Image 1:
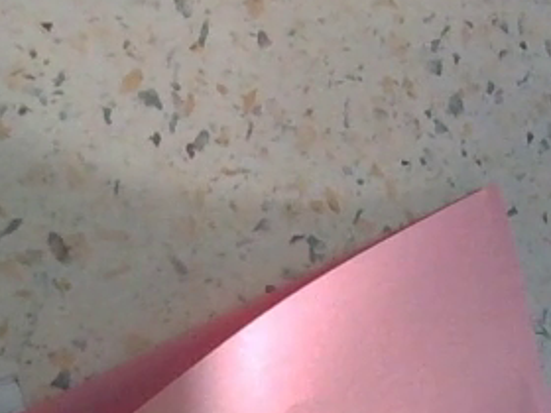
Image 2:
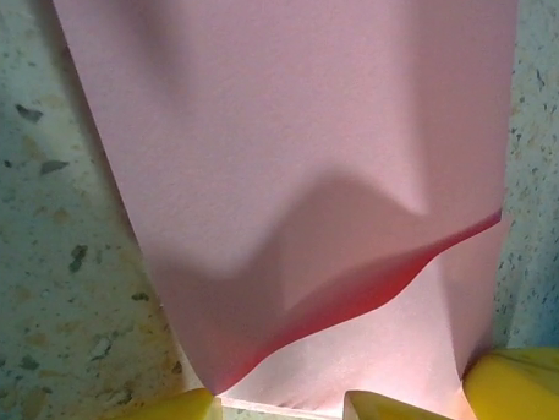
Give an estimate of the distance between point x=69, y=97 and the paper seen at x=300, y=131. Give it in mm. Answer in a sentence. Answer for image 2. I get 41 millimeters.
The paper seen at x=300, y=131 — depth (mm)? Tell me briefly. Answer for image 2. Around 91 millimeters.
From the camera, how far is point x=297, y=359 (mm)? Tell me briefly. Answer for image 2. Somewhere near 105 millimeters.
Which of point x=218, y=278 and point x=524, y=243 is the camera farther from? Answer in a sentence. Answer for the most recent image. My answer is point x=524, y=243.
